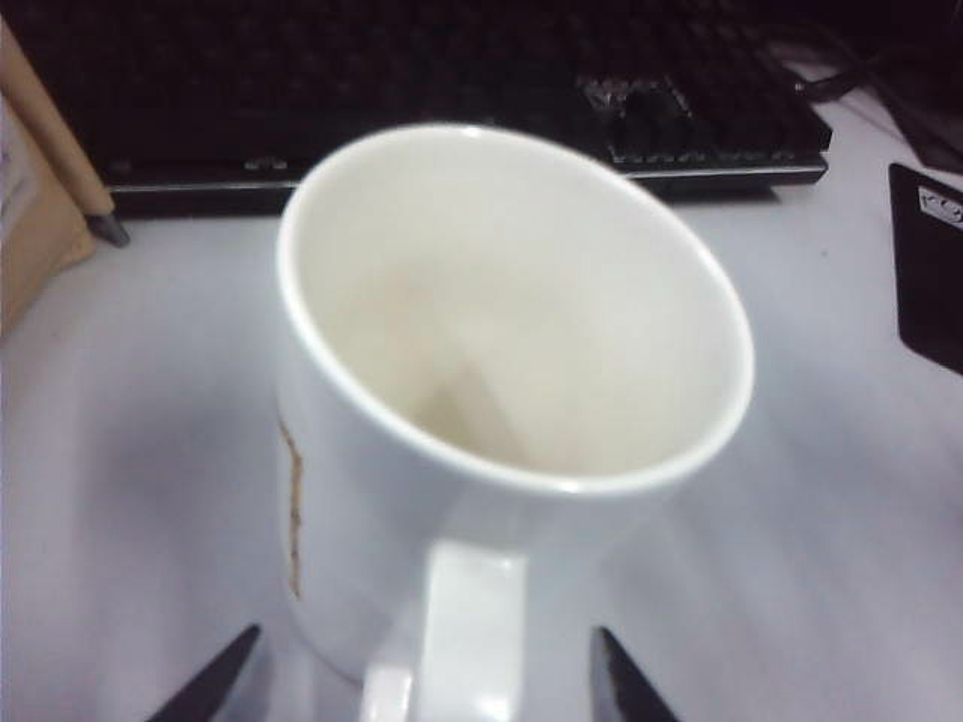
Operator: What is the two-direction offset between the gripper axis and the handle at (x=467, y=680) (millimeters)? Roughly is fine.
Robot: right: 6 millimeters, down: 5 millimeters
Operator: Determine the lateral and vertical displacement of the end effector required to align it with the white ceramic cup in the gripper's own frame. Measure in millimeters. Roughly is fine.
Robot: right: 14 millimeters, up: 4 millimeters
Operator: What's the camera depth reading for the handle at (x=467, y=680) (millimeters)? Roughly is fine.
Robot: 95 millimeters
Operator: Camera-to-white ceramic cup range (millimeters)? Roughly is fine.
Robot: 163 millimeters
